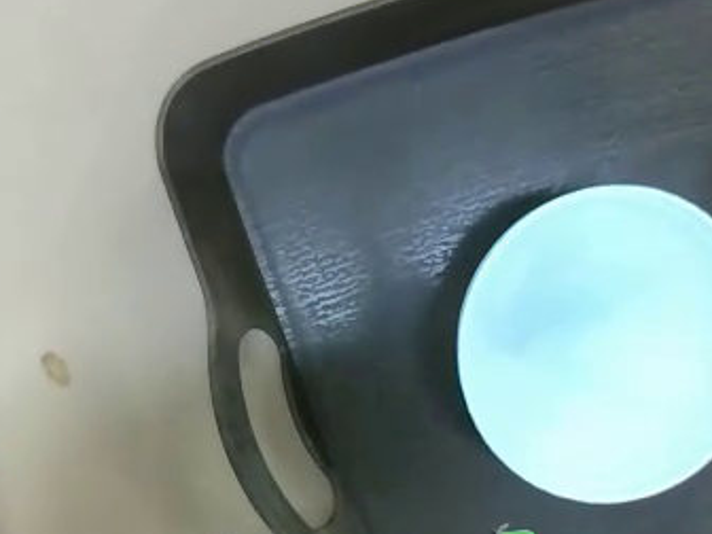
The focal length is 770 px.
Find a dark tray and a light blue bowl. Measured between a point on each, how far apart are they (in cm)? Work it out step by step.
Dark tray: pixel (348, 157), depth: about 29.9 cm
Light blue bowl: pixel (613, 327), depth: about 26.3 cm
Offset across the image: about 11.8 cm
Depth offset = 29.9 - 26.3 = 3.6 cm
Total distance = sqrt(offset across the image^2 + depth offset^2) = sqrt(11.8^2 + 3.6^2) = 12.3 cm
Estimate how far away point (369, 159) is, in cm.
30.0
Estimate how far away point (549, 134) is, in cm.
30.3
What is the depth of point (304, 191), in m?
0.300
